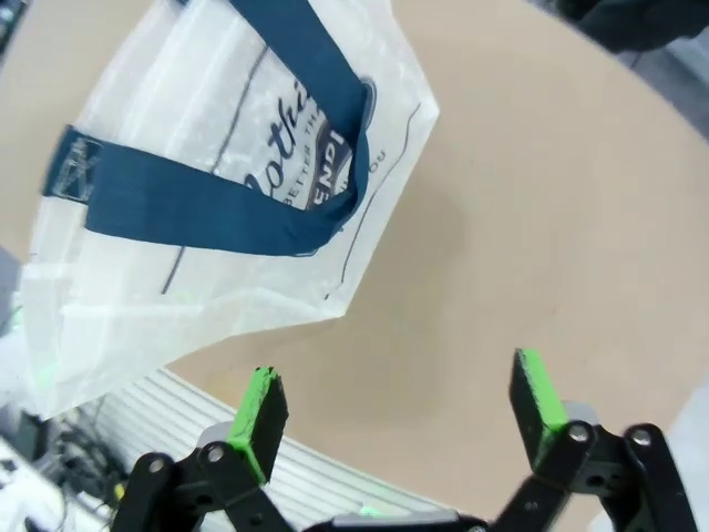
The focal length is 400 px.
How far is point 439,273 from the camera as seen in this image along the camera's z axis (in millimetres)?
427

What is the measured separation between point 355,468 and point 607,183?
472 millimetres

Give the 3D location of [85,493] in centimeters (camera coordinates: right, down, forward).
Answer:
(-63.7, 51.9, 69.1)

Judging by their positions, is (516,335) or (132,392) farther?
(132,392)

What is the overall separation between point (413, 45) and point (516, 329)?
13.31 inches

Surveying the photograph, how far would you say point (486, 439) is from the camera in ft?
1.524

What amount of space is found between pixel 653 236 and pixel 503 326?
232 mm

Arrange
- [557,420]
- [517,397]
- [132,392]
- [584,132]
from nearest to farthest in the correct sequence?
[557,420], [517,397], [584,132], [132,392]

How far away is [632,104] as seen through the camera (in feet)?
1.229

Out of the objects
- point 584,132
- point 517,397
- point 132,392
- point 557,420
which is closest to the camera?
point 557,420

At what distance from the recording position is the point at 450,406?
0.457 m

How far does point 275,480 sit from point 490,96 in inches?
27.67

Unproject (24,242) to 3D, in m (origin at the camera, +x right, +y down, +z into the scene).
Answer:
(-0.483, -0.047, 0.443)

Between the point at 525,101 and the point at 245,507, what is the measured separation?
44.7 centimetres

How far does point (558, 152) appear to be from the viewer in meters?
0.394

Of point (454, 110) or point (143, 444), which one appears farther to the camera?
point (143, 444)

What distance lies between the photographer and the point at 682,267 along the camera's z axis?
1.340 feet

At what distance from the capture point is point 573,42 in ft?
1.203

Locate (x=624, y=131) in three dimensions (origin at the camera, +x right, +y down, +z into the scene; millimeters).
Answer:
(322, -171, 383)

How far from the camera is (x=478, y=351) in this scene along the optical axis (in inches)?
17.39

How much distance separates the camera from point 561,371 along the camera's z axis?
1.451ft

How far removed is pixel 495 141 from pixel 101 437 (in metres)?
0.875

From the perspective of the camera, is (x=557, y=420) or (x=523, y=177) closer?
(x=557, y=420)
